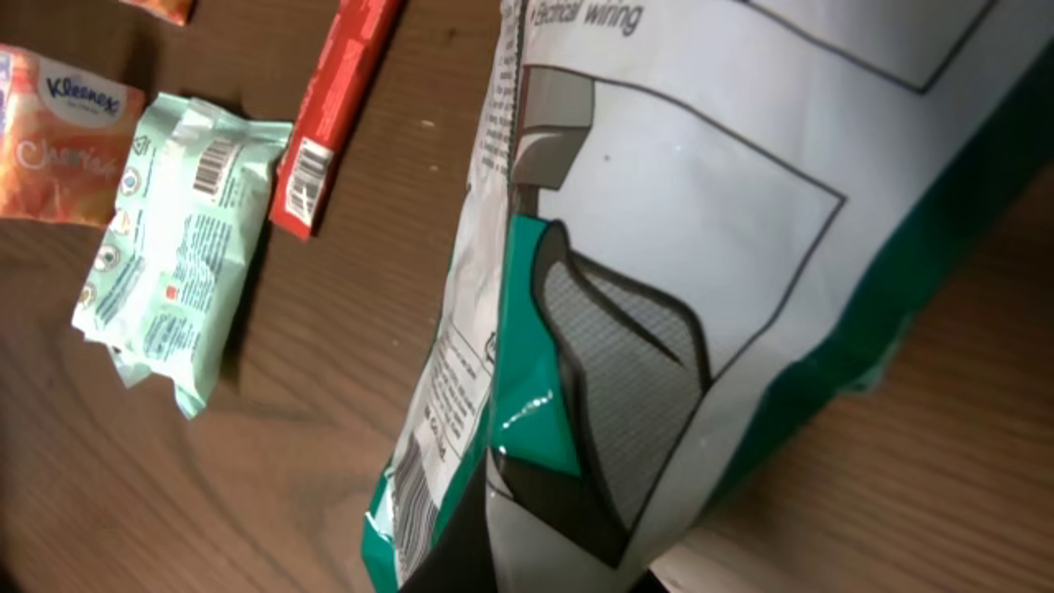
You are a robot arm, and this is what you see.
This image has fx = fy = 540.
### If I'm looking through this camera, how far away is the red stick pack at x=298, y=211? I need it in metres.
0.225 m.

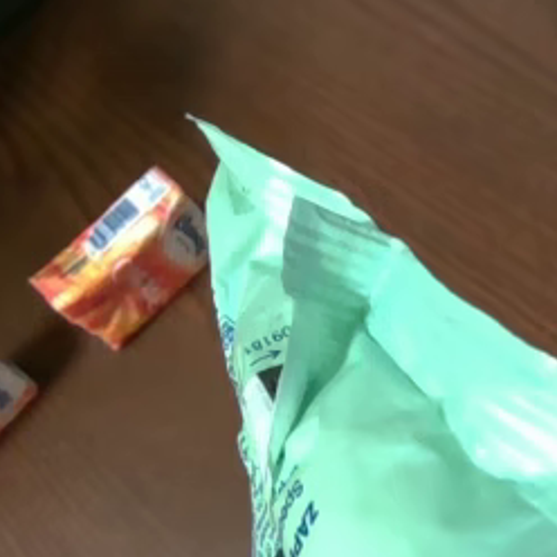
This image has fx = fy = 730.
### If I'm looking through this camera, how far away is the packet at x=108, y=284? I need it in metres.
0.313 m.

